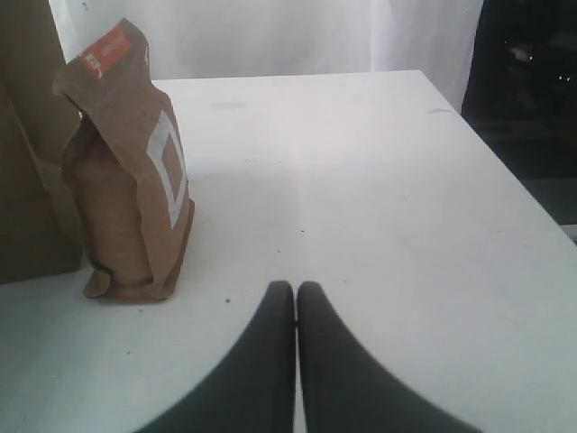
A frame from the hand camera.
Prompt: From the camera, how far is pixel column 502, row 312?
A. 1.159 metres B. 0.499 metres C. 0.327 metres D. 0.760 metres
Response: C.

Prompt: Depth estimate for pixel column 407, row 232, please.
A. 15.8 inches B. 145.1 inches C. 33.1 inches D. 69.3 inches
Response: A.

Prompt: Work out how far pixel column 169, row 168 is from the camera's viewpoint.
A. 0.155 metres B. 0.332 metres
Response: B.

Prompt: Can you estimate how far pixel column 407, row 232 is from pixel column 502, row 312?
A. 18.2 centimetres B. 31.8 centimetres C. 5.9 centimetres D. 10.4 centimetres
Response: D.

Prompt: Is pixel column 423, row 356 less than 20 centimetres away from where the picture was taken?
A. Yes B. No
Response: B.

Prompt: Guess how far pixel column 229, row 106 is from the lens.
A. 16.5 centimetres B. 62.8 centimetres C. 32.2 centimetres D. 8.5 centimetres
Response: B.

